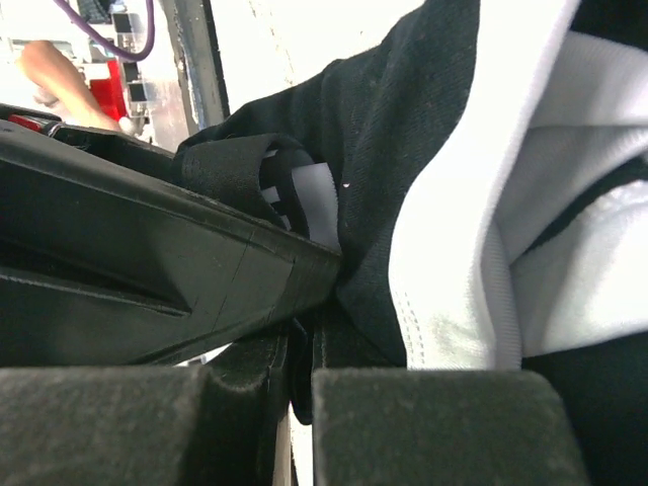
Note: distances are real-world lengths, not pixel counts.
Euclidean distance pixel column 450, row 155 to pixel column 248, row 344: 6.1 centimeters
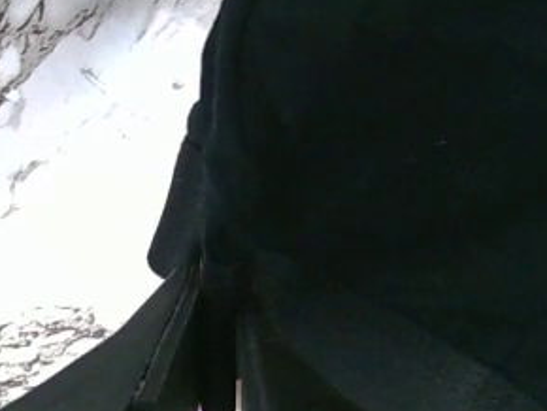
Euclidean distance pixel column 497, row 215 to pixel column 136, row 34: 7.7 centimeters
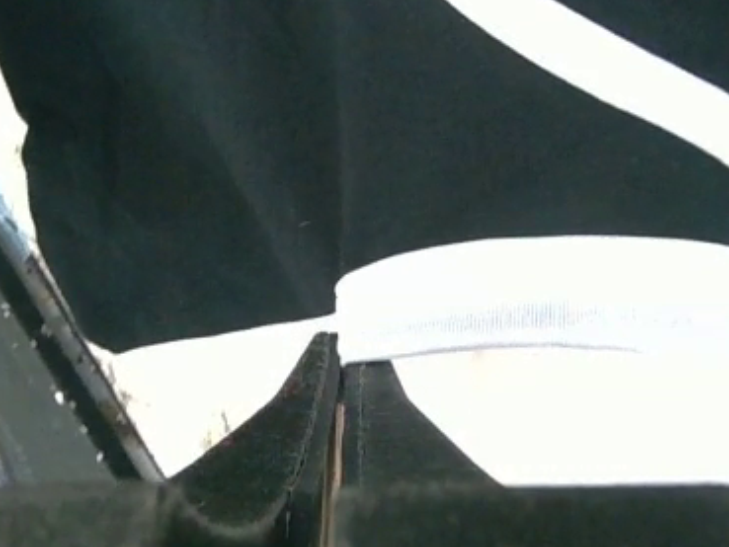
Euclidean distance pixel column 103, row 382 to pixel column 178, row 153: 10.5 centimeters
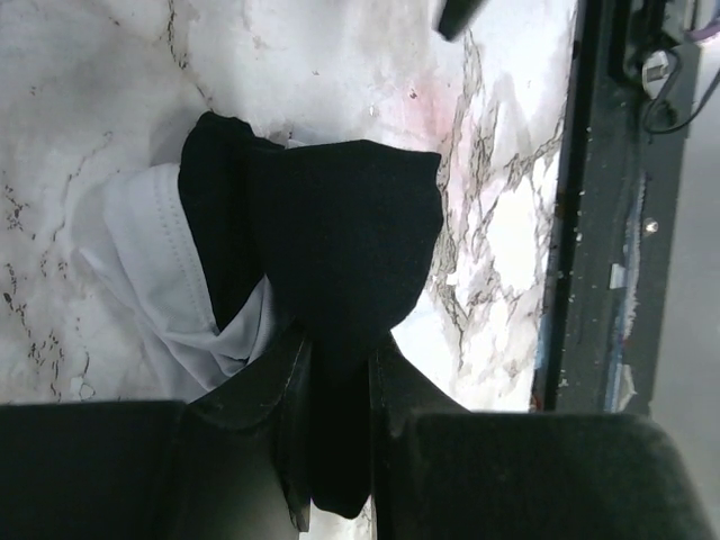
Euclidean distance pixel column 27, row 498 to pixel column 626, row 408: 35.7 centimeters
